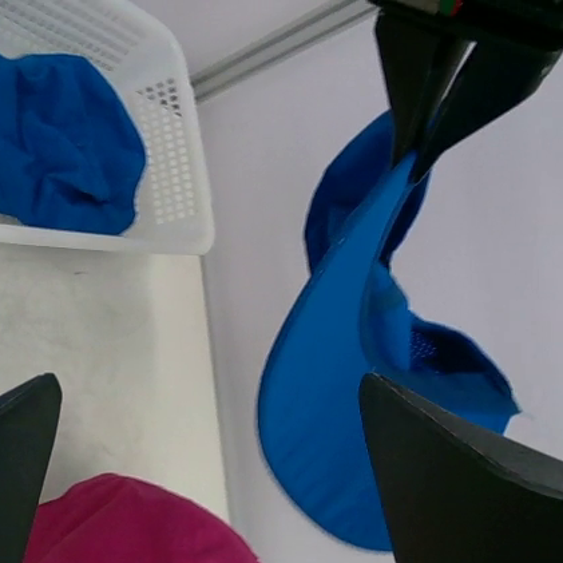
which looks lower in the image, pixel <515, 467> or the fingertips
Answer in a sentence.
In the image, pixel <515, 467> appears lower than the fingertips.
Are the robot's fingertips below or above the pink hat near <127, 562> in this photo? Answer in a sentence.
In the photo, the robot's fingertips are above the pink hat near <127, 562>.
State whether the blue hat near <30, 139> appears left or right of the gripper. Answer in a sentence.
With the gripper as reference, the blue hat near <30, 139> sits to the left.
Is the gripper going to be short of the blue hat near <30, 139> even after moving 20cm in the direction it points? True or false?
true
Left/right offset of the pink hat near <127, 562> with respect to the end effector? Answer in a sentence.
The side offset from the fingertips to the pink hat near <127, 562> works out to 4.6cm left.
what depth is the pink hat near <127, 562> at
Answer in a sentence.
The z-distance from the camera to the pink hat near <127, 562> is 29.6cm.
